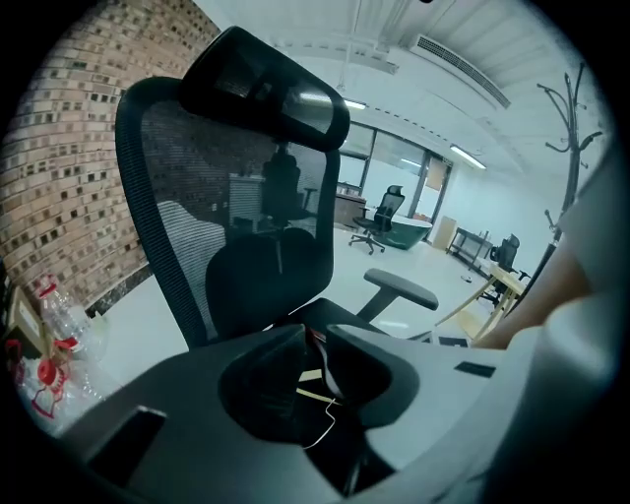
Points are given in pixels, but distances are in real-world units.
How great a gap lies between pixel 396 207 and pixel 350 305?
7.898 ft

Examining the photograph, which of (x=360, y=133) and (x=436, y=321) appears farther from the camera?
(x=360, y=133)

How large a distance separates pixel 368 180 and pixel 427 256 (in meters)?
3.47

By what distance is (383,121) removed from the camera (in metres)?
4.12

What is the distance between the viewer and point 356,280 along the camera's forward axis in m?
2.41

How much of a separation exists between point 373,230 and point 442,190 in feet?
16.29

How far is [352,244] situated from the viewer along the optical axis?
378.5 cm

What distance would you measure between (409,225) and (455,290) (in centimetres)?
200.1

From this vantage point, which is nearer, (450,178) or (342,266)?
(342,266)

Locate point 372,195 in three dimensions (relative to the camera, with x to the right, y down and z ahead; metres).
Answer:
(2.122, -1.982, 5.554)

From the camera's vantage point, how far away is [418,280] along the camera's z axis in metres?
2.78

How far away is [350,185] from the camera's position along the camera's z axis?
5.36m

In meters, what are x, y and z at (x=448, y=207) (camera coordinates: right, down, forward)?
(5.500, -1.627, 5.070)

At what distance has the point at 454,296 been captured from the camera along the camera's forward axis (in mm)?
2427

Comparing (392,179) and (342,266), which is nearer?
(342,266)

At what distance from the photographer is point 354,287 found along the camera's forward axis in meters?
2.23

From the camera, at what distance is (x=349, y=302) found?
1946mm
